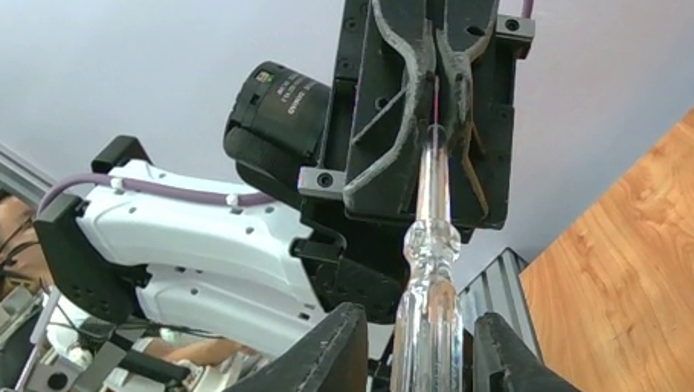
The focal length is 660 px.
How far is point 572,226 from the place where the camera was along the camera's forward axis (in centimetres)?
69.5

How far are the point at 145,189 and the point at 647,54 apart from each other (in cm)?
52.6

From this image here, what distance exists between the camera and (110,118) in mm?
787

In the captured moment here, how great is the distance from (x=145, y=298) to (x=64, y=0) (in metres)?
0.387

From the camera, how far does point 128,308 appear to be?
0.522 metres

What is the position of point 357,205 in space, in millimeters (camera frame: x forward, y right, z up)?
(229, 4, -3)

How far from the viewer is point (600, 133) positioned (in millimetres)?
719

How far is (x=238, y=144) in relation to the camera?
343 millimetres

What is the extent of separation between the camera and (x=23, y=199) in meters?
0.829

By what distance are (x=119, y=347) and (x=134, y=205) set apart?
47.7 centimetres

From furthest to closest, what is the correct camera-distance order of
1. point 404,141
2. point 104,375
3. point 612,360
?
point 104,375 → point 612,360 → point 404,141

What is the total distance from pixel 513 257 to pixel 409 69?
0.632 metres

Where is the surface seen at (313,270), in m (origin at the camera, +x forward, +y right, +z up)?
(0.391, -0.018, -0.044)

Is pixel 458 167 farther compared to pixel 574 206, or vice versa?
pixel 574 206

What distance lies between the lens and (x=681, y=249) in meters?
0.512

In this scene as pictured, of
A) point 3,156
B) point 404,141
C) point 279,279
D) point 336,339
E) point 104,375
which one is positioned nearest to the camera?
point 336,339

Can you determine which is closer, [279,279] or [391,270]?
[391,270]

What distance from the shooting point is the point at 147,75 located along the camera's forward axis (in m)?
0.761

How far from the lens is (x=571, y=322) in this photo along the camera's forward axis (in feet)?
1.910

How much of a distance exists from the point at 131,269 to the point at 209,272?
0.057 metres

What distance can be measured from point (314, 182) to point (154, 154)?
583 millimetres

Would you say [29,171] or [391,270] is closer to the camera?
[391,270]

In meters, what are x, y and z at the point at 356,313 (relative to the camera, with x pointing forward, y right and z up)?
(0.137, 0.002, -0.025)
